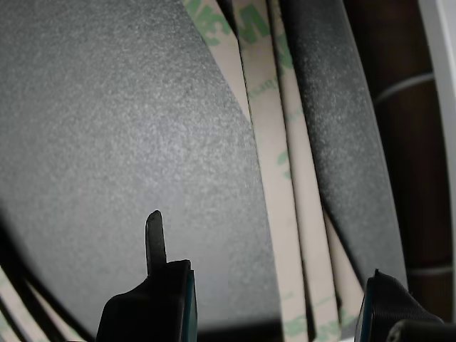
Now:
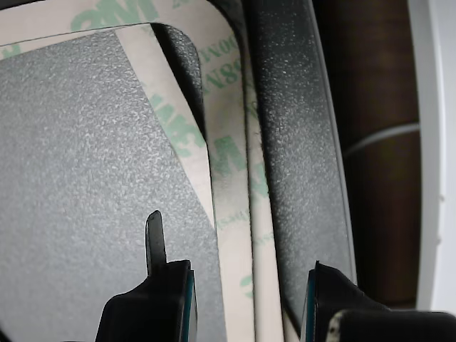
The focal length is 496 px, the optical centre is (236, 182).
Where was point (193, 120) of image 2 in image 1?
[219, 9]
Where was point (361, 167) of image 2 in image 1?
[384, 120]
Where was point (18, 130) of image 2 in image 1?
[57, 43]
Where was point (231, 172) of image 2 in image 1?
[258, 38]
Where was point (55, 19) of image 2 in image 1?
out of view
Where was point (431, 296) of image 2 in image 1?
out of view
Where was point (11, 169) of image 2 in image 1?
[49, 84]
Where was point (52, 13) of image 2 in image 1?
out of view
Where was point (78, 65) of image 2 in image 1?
out of view
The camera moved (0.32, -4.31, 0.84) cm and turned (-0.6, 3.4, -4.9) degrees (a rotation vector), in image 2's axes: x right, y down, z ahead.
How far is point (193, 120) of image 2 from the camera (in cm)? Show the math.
Match in image 1: (219, 9)
Lens distortion: too large to triangulate
Estimated depth ≈ 15.2 cm
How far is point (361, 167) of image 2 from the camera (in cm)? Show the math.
Match in image 1: (384, 120)
Lens distortion: too large to triangulate
Estimated depth ≈ 49.1 cm
